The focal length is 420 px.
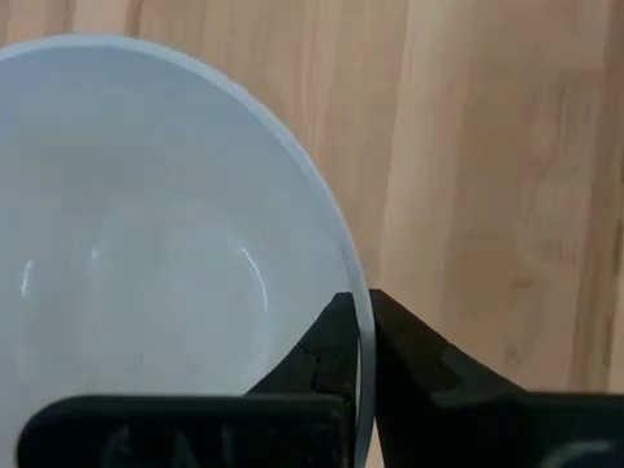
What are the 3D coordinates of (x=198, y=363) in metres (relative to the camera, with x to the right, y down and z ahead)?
(-0.038, 0.043, 0.138)

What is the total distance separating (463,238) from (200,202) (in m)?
0.207

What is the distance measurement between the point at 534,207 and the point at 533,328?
0.082 metres

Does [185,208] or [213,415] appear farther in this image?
[185,208]

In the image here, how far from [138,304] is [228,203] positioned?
47 millimetres

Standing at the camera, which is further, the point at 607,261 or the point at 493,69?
the point at 493,69

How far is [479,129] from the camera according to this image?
29.0cm

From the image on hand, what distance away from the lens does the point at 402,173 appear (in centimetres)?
29.0

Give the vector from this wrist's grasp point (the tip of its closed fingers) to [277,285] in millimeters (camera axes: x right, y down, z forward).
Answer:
(-22, -3, 22)

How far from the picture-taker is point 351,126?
0.957ft

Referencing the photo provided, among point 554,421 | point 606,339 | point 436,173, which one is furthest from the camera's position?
point 436,173

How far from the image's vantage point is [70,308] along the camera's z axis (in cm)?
14.0

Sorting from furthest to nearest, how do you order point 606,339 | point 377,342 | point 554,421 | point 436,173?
point 436,173 → point 606,339 → point 377,342 → point 554,421

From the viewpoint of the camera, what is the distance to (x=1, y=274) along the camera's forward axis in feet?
0.438

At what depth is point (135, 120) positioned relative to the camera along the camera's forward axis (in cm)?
11.9

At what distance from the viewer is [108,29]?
29.9 cm

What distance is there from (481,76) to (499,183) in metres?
0.077

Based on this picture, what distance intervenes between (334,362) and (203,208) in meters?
0.083

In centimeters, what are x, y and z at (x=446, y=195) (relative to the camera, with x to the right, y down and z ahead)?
(9.2, -2.6, 28.8)

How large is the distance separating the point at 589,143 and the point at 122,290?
306 mm

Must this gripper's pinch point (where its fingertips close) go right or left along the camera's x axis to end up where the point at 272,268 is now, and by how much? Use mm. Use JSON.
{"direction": "left", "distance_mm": 23}

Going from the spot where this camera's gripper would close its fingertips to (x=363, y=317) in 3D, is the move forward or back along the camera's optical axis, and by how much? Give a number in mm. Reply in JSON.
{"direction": "back", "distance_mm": 21}

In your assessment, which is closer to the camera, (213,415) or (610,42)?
(213,415)

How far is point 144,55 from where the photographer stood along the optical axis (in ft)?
0.326

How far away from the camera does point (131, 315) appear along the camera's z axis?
0.461 feet

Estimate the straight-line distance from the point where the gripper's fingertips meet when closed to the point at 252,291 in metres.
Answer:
0.041

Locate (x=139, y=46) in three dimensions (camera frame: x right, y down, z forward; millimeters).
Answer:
(-41, -44, 99)
